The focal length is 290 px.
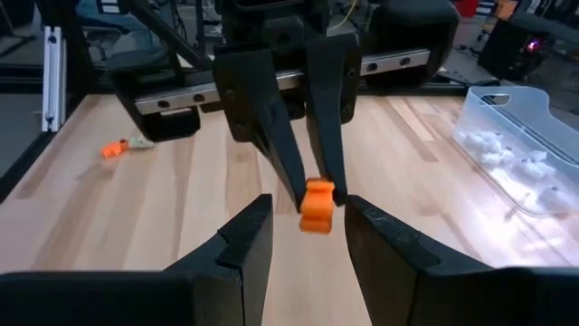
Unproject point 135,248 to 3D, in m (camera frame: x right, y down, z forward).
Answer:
(-0.145, 0.083, 0.280)

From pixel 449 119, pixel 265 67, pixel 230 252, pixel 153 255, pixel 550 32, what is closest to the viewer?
pixel 230 252

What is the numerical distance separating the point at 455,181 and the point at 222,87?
0.368 m

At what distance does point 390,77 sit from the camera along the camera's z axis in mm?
187

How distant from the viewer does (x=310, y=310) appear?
250mm

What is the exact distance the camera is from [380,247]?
7.6 cm

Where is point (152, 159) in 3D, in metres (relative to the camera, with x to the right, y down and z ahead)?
(-0.174, -0.003, 0.380)

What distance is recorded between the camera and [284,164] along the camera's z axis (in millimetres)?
124

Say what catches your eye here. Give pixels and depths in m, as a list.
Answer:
- trinket (316, 204): 0.112 m

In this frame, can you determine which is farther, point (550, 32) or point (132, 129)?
point (550, 32)

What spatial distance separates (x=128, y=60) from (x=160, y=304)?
143 millimetres

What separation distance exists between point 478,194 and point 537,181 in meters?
0.095

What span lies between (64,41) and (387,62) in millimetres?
484

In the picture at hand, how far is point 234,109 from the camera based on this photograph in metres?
0.155

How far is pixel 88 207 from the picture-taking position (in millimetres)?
312

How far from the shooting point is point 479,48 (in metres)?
3.647

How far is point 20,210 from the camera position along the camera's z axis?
302 mm

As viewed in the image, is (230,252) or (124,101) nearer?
(230,252)
